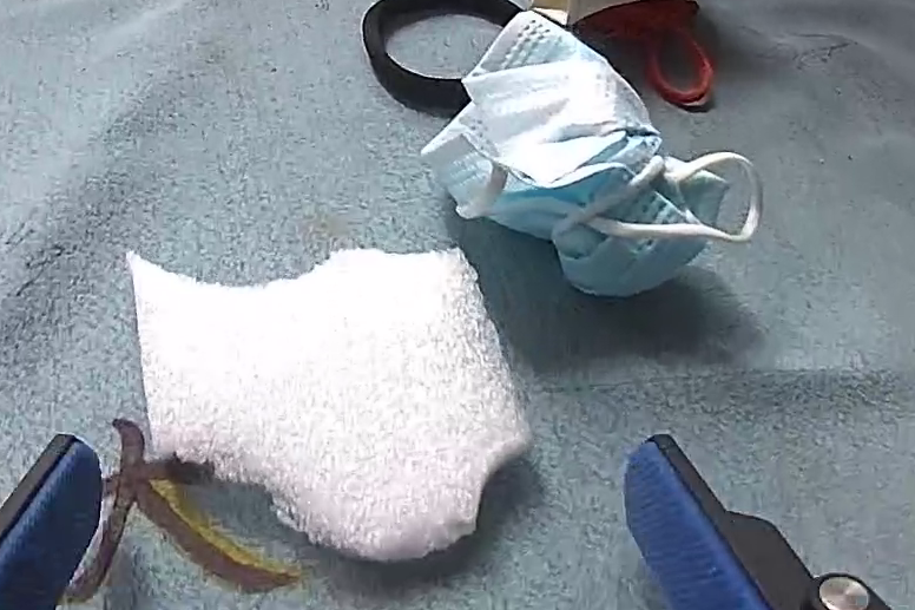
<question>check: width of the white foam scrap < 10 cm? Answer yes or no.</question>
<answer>Yes</answer>
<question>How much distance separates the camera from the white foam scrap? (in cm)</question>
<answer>Around 13.6 cm.</answer>
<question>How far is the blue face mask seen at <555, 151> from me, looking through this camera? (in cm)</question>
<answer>14.3 cm, roughly.</answer>
